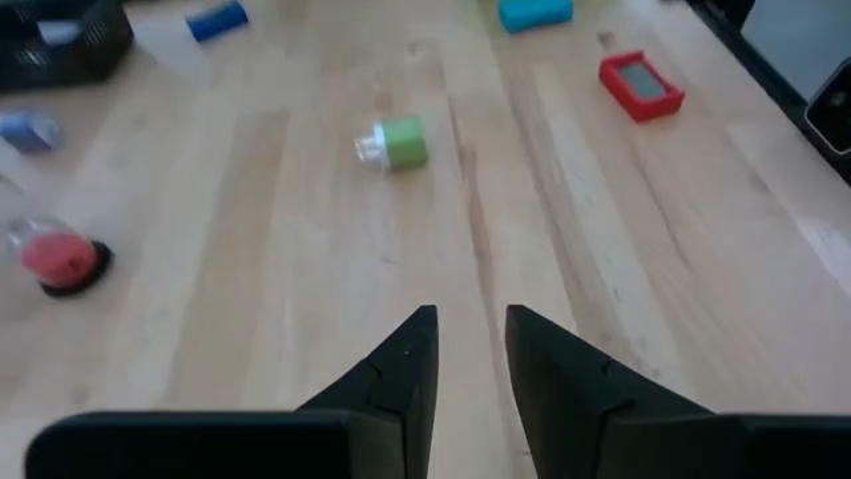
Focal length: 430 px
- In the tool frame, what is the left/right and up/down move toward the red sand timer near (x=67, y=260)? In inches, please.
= left 9.6, then down 1.9
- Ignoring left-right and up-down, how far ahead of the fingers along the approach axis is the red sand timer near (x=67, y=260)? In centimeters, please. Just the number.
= 15.8
